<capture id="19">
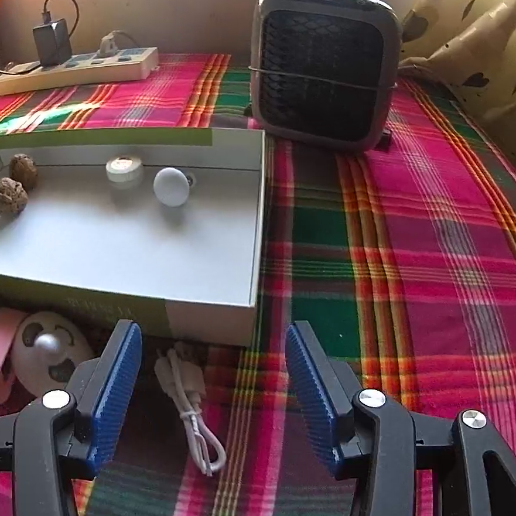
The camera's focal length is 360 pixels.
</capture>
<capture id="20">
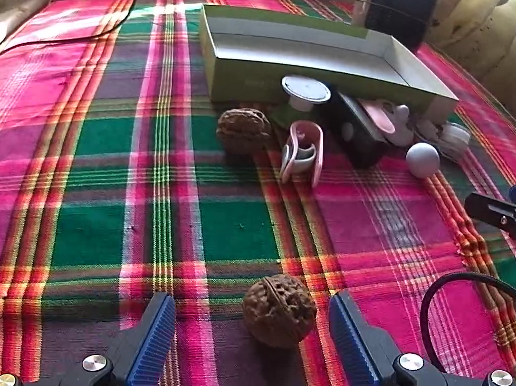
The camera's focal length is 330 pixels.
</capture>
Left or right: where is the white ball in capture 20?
right
